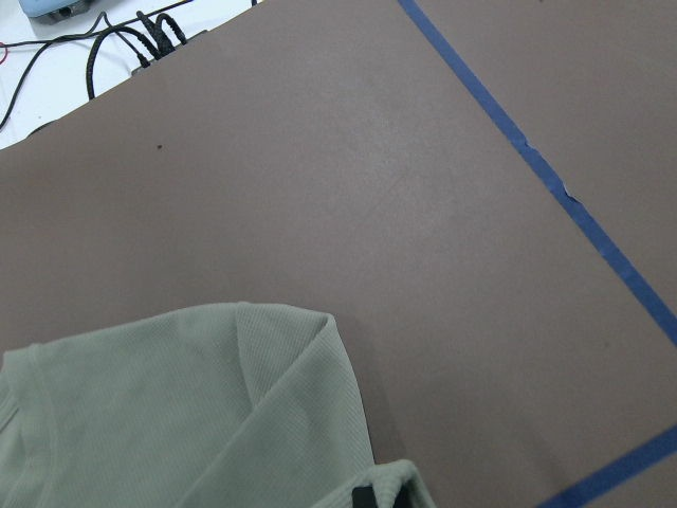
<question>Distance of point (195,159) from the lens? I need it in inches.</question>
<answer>14.2</answer>
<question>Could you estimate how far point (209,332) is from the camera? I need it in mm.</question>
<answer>308</answer>
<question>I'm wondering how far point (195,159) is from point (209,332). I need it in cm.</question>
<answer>13.2</answer>
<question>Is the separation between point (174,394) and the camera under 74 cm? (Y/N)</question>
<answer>Y</answer>
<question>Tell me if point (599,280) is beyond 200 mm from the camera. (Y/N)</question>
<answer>Y</answer>
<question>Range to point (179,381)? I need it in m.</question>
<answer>0.302</answer>
